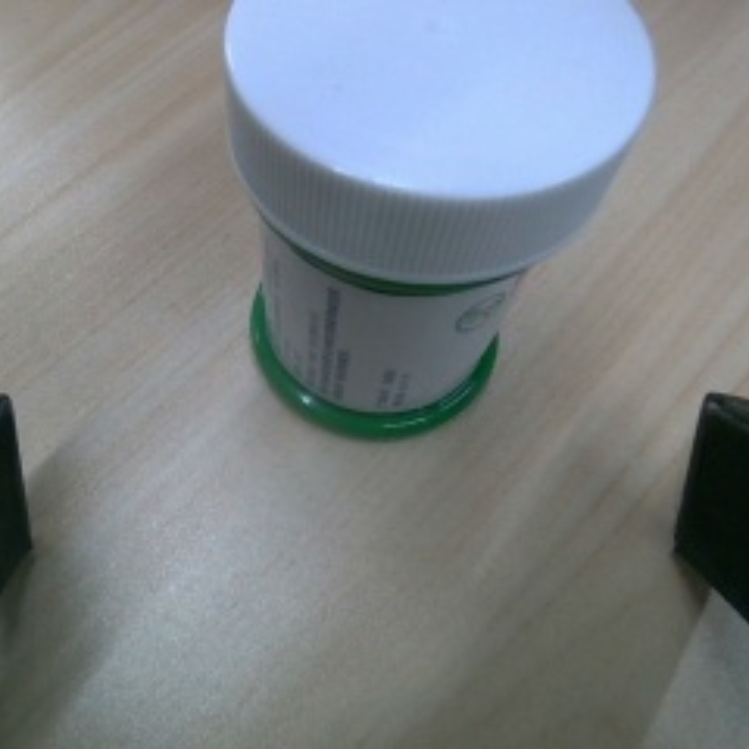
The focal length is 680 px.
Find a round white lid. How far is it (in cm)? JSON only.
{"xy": [438, 117], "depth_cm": 5.8}
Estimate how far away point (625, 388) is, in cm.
10.8
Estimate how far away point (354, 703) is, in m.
0.087
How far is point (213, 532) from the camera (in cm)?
9.6
